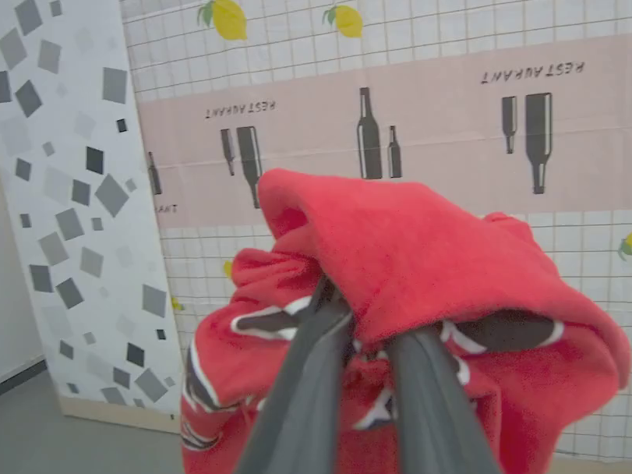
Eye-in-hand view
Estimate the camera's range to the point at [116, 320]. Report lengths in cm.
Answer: 109.7 cm
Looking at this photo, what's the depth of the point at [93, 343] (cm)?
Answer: 115.1 cm
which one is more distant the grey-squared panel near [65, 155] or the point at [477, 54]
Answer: The grey-squared panel near [65, 155]
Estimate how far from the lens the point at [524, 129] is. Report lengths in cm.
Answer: 66.4 cm
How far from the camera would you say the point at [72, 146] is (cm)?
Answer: 98.9 cm
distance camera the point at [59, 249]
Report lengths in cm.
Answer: 109.6 cm
